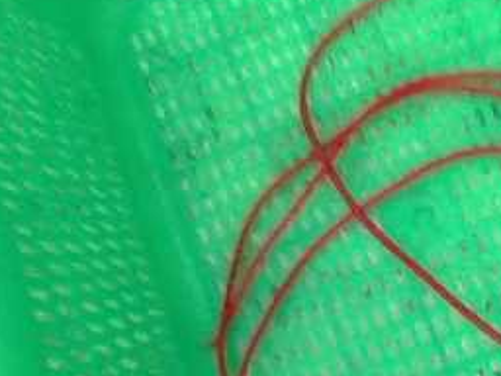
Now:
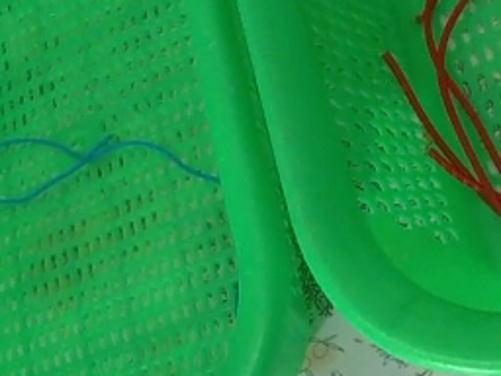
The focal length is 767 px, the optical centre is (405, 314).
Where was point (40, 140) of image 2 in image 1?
out of view
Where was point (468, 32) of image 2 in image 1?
[268, 359]
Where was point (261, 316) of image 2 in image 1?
out of view
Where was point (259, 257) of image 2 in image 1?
out of view
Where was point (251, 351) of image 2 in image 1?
out of view
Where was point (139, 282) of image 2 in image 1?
out of view
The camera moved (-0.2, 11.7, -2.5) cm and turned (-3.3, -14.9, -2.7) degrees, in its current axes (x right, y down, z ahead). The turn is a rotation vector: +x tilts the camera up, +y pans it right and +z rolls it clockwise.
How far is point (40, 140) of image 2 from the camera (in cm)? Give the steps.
Match in image 1: out of view, so can't triangulate
Depth ≈ 37.9 cm
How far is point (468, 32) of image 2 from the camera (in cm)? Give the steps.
Match in image 1: (268, 359)
Lens distortion: small
With the camera's turn undone = (268, 359) rotated by (3.3, 14.9, 2.7) degrees = (468, 313)
Disparity in y = 313 − 32 = 281 px
Pixels from centre = 313 − 314 = -1 px
Depth = (focal length × move down − pixels from centre × move ahead) / disparity = (767 × 11.7 − (-1) × (-2.5)) / 281 = (8973.9 − 2.5) / 281 = 8971.4 / 281 = 31.9 cm
